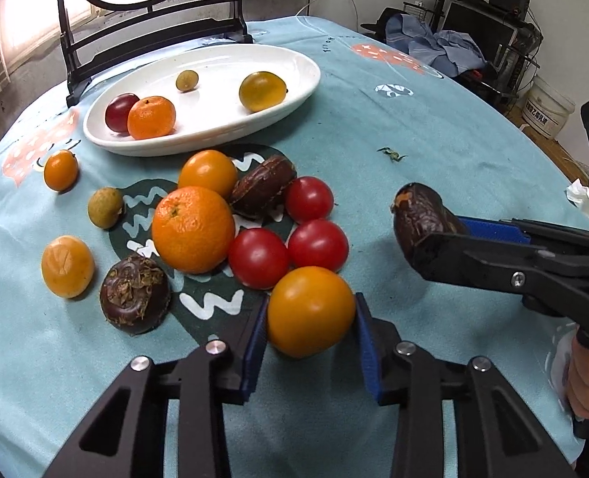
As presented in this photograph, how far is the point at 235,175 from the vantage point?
0.16 meters

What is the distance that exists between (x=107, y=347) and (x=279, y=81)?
232mm

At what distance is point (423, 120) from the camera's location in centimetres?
23.0

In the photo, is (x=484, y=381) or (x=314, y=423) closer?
(x=484, y=381)

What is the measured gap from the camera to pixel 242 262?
4.71 inches

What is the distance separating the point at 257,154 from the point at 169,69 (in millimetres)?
237

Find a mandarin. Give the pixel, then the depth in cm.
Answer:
[151, 117], 16.8 cm

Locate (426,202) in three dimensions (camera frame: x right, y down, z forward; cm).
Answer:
(5.2, -1.5, 9.2)

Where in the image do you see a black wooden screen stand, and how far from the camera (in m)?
(153, 43), 0.327 m

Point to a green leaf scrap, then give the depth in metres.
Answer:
[391,154], 0.197 metres

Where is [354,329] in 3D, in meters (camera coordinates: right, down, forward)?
(0.026, 0.040, 0.107)

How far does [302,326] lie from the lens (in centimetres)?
9.5

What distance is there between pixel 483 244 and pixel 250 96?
0.20 metres

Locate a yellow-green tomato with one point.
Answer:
(263, 91)

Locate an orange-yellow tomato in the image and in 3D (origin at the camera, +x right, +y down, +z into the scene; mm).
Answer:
(310, 315), at (6, 29, 95)

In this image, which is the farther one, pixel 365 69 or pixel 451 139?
pixel 365 69

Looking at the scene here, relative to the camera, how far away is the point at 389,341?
0.269 ft

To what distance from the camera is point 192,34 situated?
0.35 m

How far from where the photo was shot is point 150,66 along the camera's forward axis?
0.833 ft

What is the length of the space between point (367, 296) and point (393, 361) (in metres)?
0.06

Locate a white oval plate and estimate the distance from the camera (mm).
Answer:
(183,145), 159 mm

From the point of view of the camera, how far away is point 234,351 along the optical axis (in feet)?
0.26

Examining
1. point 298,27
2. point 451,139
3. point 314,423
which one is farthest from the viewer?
point 298,27
